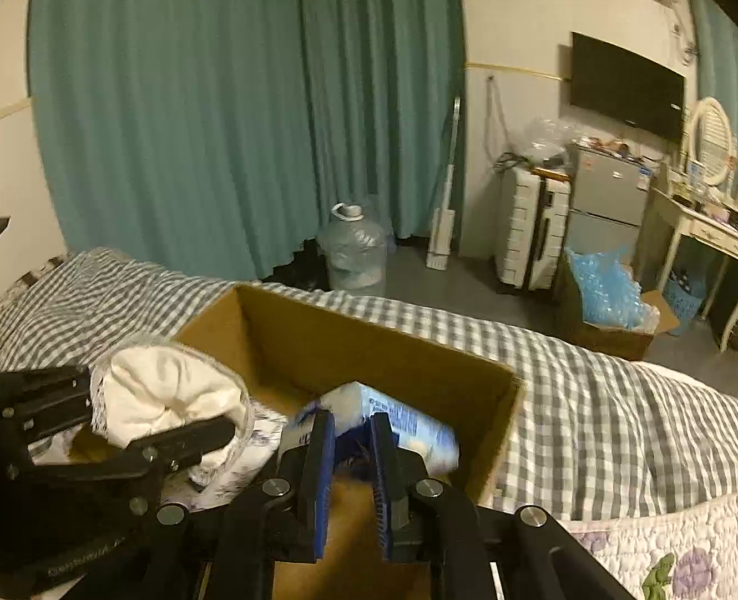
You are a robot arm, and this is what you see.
What's the camera's distance to the spot at (x=89, y=170)? No need to be exact. Don't use digits.
=> seven hundred two millimetres
From this vantage point, how far off is the spot at (x=71, y=283)? No need to be exact. Don't use digits.
=> five hundred ten millimetres
is the spot at (x=438, y=186) more distant from the lens than the spot at (x=172, y=377)
(Y/N)
=> Y
In this image, is the spot at (x=464, y=177) over 800 millimetres away from the camera? (Y/N)
=> Y
Find the distance between the spot at (x=261, y=339) and the camera. No need to be exact. Don't use digits.
=> two hundred seventy-six millimetres
